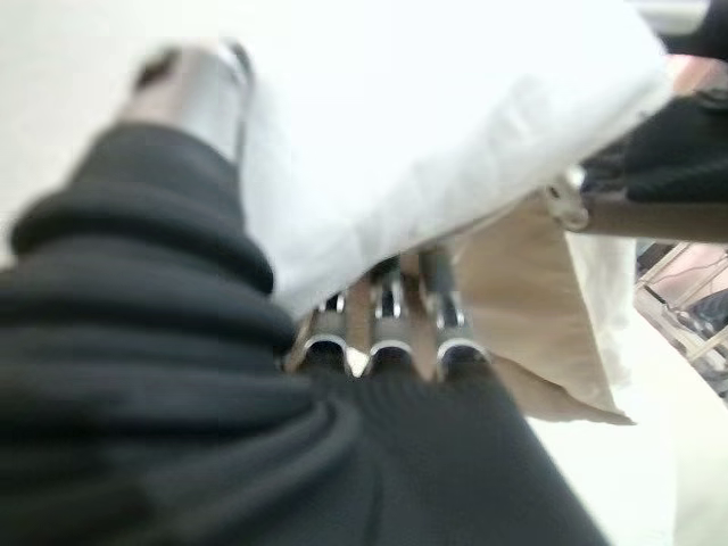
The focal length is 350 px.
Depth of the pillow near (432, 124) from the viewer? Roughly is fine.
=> ~10 cm
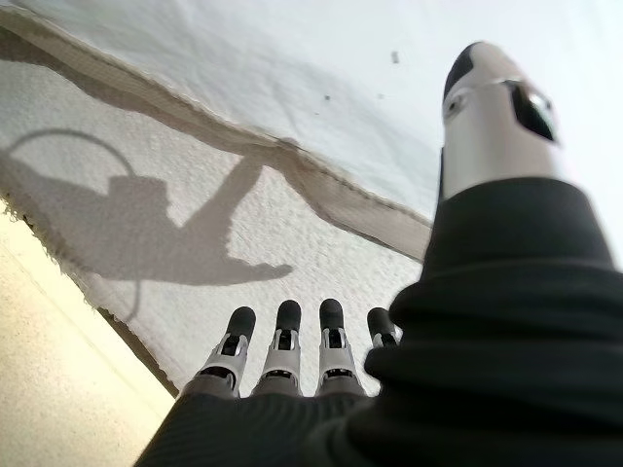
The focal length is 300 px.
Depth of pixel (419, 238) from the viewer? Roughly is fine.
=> ~22 cm
